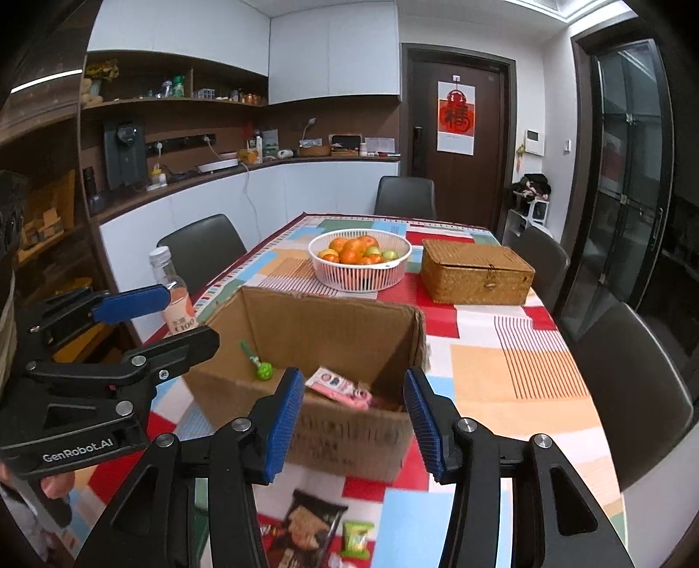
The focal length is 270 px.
Estimate, in the real 3D scene, the distance from the spot at (416, 339) to the spot at (380, 275).
314 millimetres
The spot at (363, 302) closer than 700 millimetres to the lens?
yes
distance camera the spot at (416, 339)
283 millimetres
Give the depth of the spot at (380, 275) relative to the camera.
582 millimetres
If you measured straight from the spot at (363, 302) to the spot at (158, 218) with a ruler, what would you get?
1081 millimetres
The spot at (218, 175) closer than the spot at (552, 136)?
yes
What distance separates the spot at (158, 218) from the camera?
885 millimetres
How far does the camera sit from the spot at (271, 151)?
2014 millimetres
